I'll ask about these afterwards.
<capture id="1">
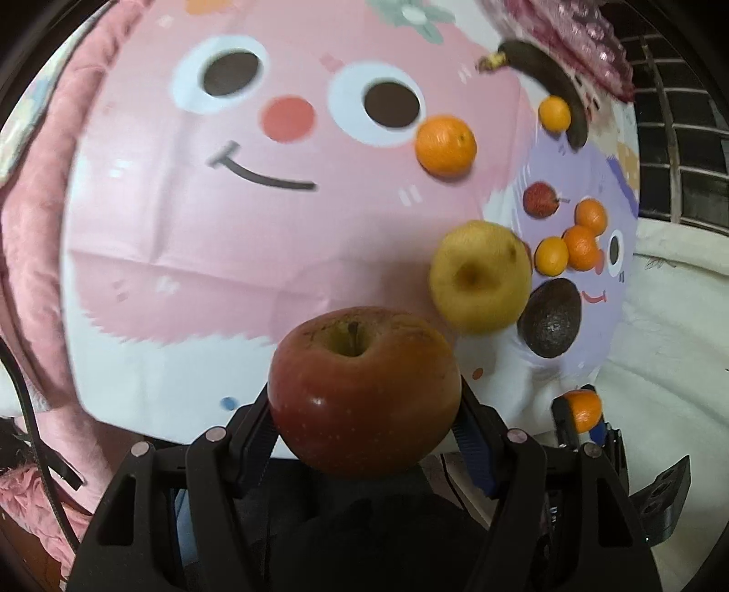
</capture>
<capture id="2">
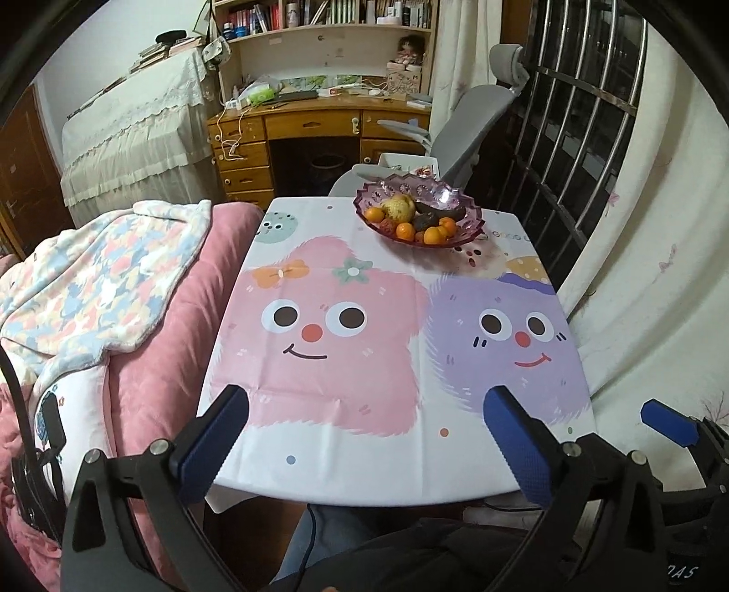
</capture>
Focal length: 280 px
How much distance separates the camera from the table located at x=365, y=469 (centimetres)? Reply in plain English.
Depth: 32.2 centimeters.
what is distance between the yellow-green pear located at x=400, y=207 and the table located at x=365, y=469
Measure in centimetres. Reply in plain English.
I'd say 44.8 centimeters.
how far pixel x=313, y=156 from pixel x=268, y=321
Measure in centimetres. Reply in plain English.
About 165.6 centimeters.
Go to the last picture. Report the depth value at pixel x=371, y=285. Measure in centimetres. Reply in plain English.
The depth is 50.1 centimeters.
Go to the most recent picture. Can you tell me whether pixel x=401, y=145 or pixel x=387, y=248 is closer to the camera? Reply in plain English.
It looks like pixel x=387, y=248 is nearer.
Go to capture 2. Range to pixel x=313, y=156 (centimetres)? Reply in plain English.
170.6 centimeters or so.
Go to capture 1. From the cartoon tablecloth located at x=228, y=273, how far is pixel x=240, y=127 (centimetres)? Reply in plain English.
Around 9.2 centimeters, point to point.
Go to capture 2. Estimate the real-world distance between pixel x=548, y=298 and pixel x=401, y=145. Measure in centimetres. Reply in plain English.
The distance is about 109.9 centimeters.
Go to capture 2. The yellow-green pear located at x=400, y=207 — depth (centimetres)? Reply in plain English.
Roughly 50.9 centimeters from the viewpoint.
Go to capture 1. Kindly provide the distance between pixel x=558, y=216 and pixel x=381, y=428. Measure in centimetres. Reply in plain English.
That's roughly 26.5 centimeters.
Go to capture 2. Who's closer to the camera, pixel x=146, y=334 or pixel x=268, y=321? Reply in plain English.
Pixel x=268, y=321.
